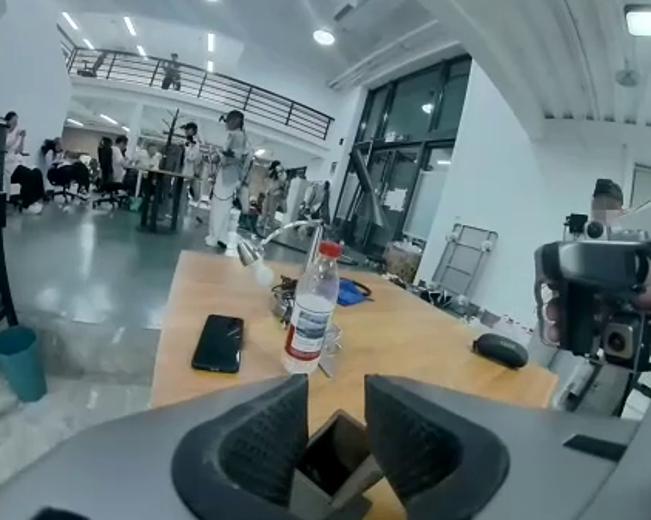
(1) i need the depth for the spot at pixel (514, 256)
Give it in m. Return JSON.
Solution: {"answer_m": 2.255}
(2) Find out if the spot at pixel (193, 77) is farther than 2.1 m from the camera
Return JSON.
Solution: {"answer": true}
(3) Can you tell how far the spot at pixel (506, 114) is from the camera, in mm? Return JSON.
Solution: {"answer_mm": 2379}
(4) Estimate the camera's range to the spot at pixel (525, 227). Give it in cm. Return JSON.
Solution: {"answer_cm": 218.2}
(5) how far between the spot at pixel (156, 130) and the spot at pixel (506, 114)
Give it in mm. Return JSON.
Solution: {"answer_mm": 6664}
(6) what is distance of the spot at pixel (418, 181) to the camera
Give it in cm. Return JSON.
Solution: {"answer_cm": 405.9}
